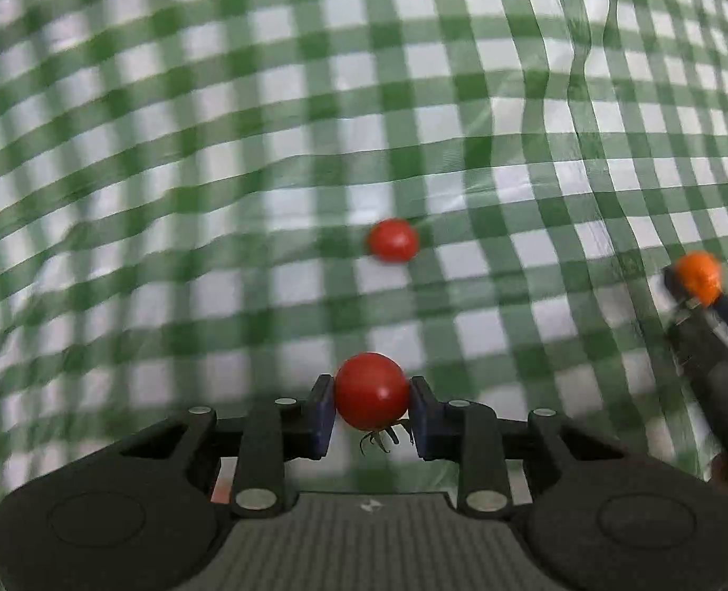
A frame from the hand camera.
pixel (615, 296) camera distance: 0.258 m
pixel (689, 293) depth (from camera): 0.185 m
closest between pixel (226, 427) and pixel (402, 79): pixel (226, 427)
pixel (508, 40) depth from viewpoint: 0.256 m
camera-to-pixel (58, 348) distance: 0.246 m
